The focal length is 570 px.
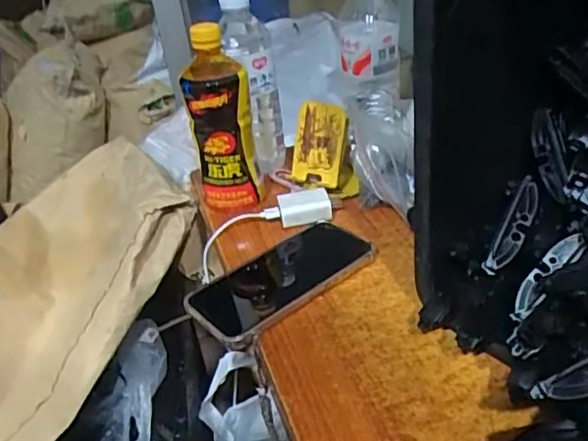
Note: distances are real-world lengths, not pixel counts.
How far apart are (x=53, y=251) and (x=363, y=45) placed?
506mm

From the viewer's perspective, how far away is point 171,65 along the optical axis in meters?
1.342

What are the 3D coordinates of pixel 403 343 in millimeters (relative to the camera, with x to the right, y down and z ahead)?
(86, 96, 436)

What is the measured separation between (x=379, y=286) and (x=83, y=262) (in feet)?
1.547

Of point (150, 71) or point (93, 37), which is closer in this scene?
point (150, 71)

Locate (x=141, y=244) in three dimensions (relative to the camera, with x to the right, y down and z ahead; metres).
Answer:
(-0.191, 0.030, 0.728)

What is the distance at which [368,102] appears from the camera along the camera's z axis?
0.717 meters

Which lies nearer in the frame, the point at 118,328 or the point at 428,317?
the point at 428,317

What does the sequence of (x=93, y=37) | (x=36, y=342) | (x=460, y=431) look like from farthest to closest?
(x=93, y=37) > (x=36, y=342) > (x=460, y=431)

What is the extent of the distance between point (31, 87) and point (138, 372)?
82.5 centimetres

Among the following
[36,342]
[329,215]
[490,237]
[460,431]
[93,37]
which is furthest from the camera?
[93,37]

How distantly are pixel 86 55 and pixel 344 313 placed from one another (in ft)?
4.369

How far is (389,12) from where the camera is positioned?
656 millimetres

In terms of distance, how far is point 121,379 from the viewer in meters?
0.840

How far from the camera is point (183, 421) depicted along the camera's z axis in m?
0.822

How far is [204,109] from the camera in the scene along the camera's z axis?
1.882 feet

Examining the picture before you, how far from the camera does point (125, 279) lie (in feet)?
2.395

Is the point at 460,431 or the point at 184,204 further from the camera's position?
the point at 184,204

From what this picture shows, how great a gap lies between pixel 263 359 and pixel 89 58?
1.306 m

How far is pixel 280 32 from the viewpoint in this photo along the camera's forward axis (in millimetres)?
1177

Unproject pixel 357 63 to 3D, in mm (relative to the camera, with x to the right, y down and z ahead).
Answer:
(74, -181, 654)

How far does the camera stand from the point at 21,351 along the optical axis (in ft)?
2.432
